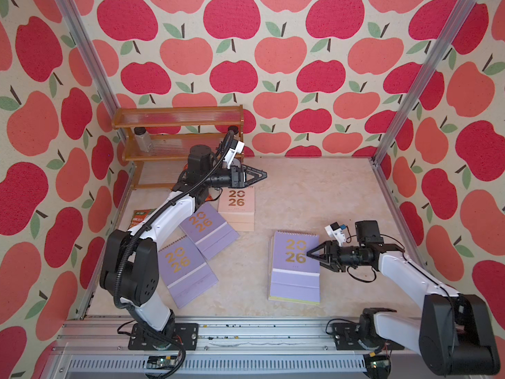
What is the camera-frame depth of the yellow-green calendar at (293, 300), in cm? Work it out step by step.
Edge pixels: (267, 297), (319, 303)
Real span ≈ 16.3 cm
Span in pixels = √((319 - 267)² + (303 - 297)²) = 52 px
Focal length ≈ 250 px
Depth = focal length × real span / span in pixels = 250 × 16.3 / 52 = 78.4 cm
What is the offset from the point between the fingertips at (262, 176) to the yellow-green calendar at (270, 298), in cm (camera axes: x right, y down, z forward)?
2.8, 38.3, 3.4
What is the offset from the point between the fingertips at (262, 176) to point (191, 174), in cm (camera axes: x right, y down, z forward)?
-19.6, -0.3, -8.4
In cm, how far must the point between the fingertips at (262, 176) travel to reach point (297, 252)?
28.9
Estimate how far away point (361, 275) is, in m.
0.88
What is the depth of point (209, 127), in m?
1.13
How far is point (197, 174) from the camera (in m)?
0.67
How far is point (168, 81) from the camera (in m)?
0.98
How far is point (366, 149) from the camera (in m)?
1.23
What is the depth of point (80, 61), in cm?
86.5
